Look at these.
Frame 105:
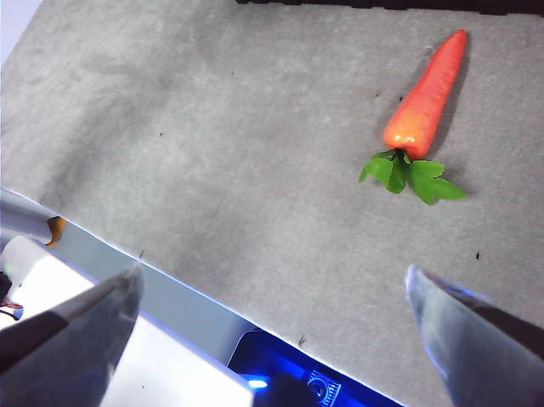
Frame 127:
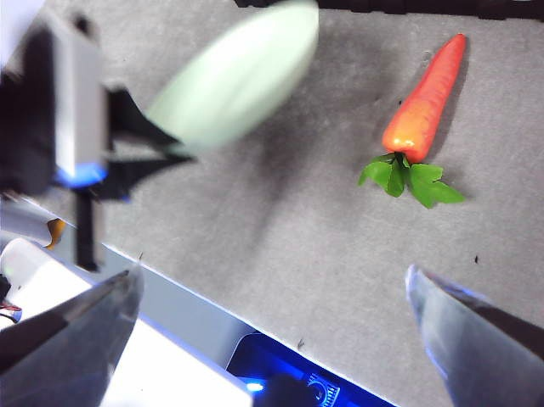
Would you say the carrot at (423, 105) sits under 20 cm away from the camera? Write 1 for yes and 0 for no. 0
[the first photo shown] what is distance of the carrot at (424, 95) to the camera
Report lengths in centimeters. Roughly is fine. approx. 33 cm
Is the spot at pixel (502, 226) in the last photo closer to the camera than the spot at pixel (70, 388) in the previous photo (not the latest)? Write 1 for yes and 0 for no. 0
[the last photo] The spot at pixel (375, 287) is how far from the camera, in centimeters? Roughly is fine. approx. 33 cm
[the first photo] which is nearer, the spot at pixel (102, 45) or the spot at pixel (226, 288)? the spot at pixel (226, 288)
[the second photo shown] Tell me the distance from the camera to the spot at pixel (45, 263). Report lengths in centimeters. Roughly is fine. approx. 52 cm
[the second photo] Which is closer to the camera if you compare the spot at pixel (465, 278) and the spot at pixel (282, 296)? the spot at pixel (465, 278)
